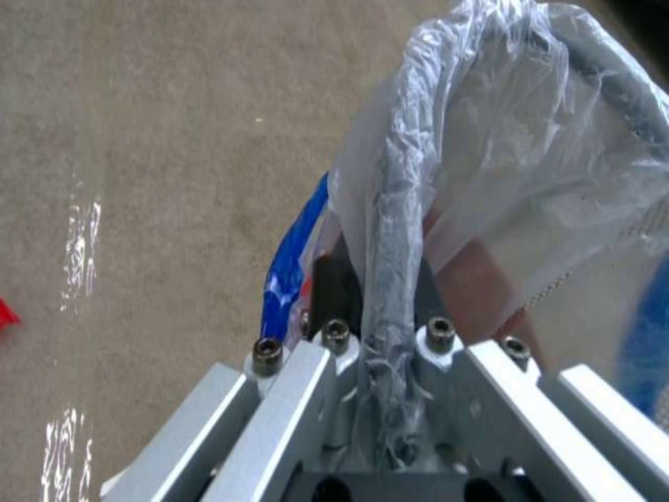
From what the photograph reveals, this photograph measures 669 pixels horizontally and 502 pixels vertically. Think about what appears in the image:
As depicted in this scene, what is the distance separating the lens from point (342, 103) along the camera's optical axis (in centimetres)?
77.7

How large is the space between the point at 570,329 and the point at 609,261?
0.036 metres

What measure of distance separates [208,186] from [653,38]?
9.105ft

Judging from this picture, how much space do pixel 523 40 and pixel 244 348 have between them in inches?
16.93

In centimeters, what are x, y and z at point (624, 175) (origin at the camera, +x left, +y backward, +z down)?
(-13.1, -15.4, -2.5)

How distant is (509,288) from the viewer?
197 mm

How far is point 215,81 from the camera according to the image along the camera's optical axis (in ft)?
2.174

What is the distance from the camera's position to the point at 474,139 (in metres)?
0.151

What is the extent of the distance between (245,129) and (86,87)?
0.258 m

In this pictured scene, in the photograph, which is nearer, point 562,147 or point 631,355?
point 562,147

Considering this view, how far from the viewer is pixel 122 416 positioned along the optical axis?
0.392 metres

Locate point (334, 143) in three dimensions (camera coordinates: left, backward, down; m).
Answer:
(0.001, -0.713, -0.167)

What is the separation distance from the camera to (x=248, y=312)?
0.498 m

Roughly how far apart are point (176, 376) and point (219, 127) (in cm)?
34.7

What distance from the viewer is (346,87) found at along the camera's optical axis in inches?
31.85

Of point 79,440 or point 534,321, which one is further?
point 79,440

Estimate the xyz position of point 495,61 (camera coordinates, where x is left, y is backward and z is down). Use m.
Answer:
(-0.064, -0.135, -0.056)

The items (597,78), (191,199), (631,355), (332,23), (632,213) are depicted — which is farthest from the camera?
(332,23)

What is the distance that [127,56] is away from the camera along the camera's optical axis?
0.609 metres

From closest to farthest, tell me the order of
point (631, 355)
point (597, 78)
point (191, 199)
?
point (597, 78) < point (631, 355) < point (191, 199)

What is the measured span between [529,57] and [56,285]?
524 millimetres

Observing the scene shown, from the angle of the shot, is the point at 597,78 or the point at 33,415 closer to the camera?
the point at 597,78

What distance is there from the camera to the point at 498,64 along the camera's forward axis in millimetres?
136
